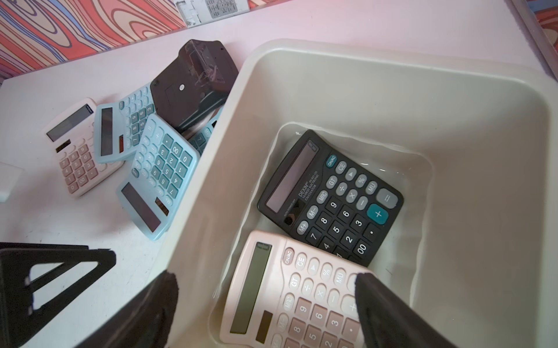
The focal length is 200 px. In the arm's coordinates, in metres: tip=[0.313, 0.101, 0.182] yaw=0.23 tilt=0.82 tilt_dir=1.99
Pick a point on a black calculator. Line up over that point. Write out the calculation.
Black calculator: pixel (332, 195)
Going straight down, the gripper lands at: (293, 263)
Gap right in the image ~ 0.049 m
Gap up in the image ~ 0.073 m
Image right, in the arm's axes = (cos(yaw), sin(yaw)) = (cos(0.23), sin(0.23)) = (0.974, 0.228)
Image up, in the arm's axes = (-sin(yaw), cos(yaw)) = (-0.228, 0.974)
Move = gap right * image right + gap up * image up = 0.049 * (0.974, 0.228) + 0.073 * (-0.228, 0.974) = (0.031, 0.082) m
New position = tip + move = (0.313, 0.101) + (0.031, 0.082) = (0.344, 0.183) m
Distance to move = sqrt(0.031**2 + 0.082**2) = 0.088 m
Lined up before moving (within 0.02 m)? 0.088 >= 0.02, so no
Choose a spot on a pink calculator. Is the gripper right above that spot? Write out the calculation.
Pink calculator: pixel (289, 301)
Going straight down, the gripper lands at: (293, 263)
Gap right in the image ~ -0.006 m
Gap up in the image ~ -0.036 m
Image right, in the arm's axes = (cos(yaw), sin(yaw)) = (cos(0.23), sin(0.23)) = (0.974, 0.228)
Image up, in the arm's axes = (-sin(yaw), cos(yaw)) = (-0.228, 0.974)
Move = gap right * image right + gap up * image up = -0.006 * (0.974, 0.228) + (-0.036) * (-0.228, 0.974) = (0.002, -0.036) m
New position = tip + move = (0.313, 0.101) + (0.002, -0.036) = (0.315, 0.065) m
Distance to move = sqrt(0.002**2 + (-0.036)**2) = 0.036 m
Lined up (within 0.02 m)? 0.036 >= 0.02, so no
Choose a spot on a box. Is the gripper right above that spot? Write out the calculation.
Box: pixel (452, 150)
Going straight down, the gripper lands at: (293, 263)
Gap right in the image ~ 0.154 m
Gap up in the image ~ 0.097 m
Image right, in the arm's axes = (cos(yaw), sin(yaw)) = (cos(0.23), sin(0.23)) = (0.974, 0.228)
Image up, in the arm's axes = (-sin(yaw), cos(yaw)) = (-0.228, 0.974)
Move = gap right * image right + gap up * image up = 0.154 * (0.974, 0.228) + 0.097 * (-0.228, 0.974) = (0.128, 0.130) m
New position = tip + move = (0.313, 0.101) + (0.128, 0.130) = (0.441, 0.231) m
Distance to move = sqrt(0.128**2 + 0.130**2) = 0.182 m
Lined up (within 0.02 m)? 0.182 >= 0.02, so no
